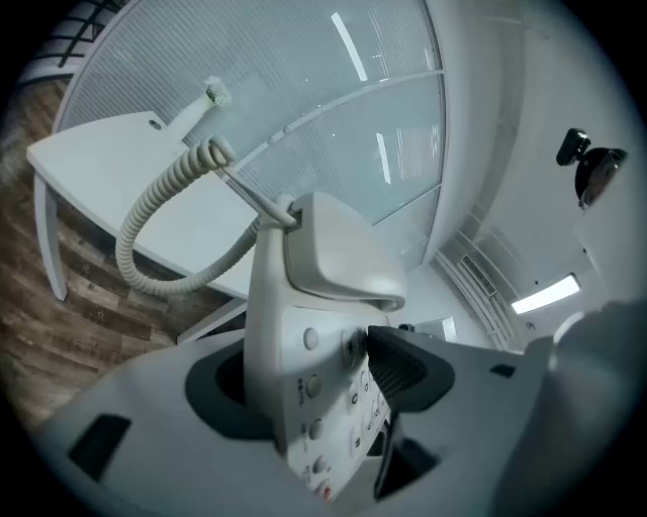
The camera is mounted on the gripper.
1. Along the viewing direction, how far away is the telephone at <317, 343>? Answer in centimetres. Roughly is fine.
6 cm
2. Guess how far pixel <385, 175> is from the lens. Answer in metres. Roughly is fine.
1.01 m
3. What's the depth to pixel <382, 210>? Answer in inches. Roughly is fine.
50 in
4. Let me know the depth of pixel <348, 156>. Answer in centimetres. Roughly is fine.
82 cm
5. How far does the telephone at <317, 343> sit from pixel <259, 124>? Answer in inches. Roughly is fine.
34 in
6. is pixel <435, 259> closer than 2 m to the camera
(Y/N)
N
